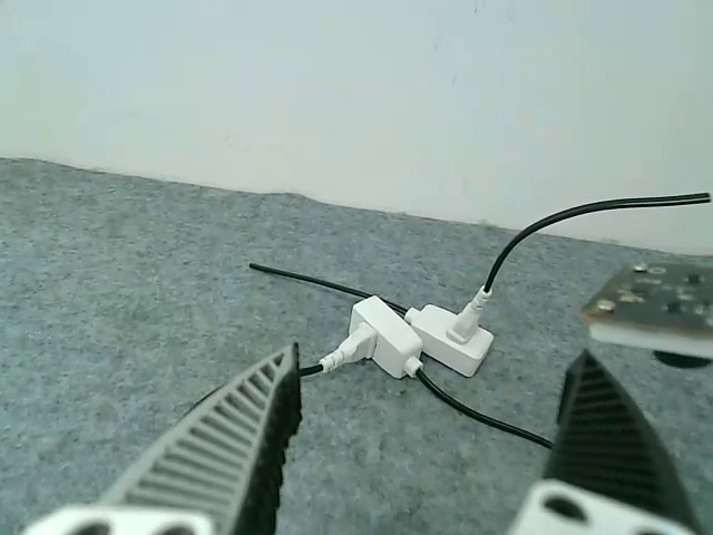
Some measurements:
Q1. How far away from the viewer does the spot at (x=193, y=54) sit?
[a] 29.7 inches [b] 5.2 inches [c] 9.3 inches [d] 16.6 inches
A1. [d]

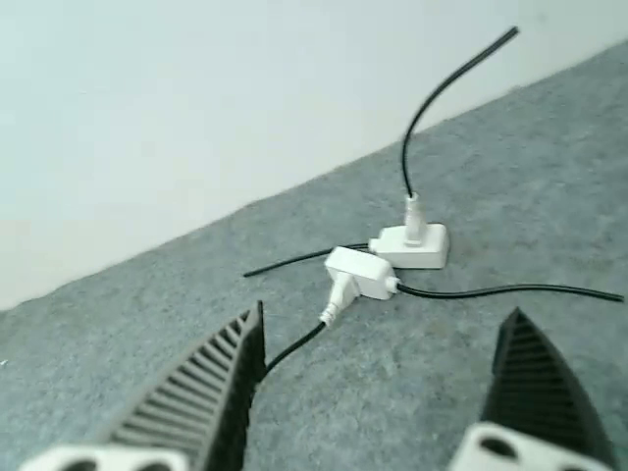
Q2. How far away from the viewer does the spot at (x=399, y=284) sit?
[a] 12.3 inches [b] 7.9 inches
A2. [a]

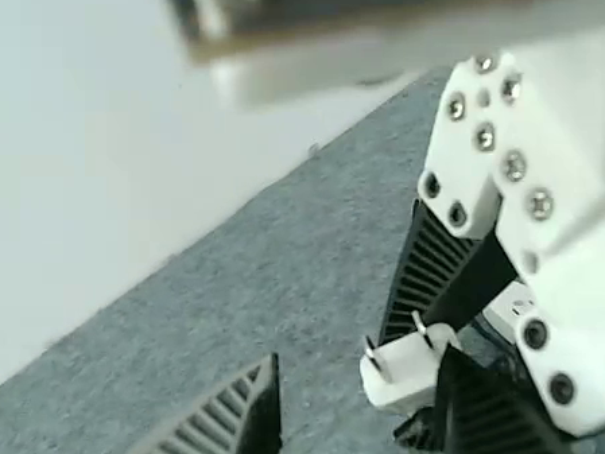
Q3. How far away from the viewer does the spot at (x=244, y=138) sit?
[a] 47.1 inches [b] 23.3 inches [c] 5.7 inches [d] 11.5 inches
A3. [b]

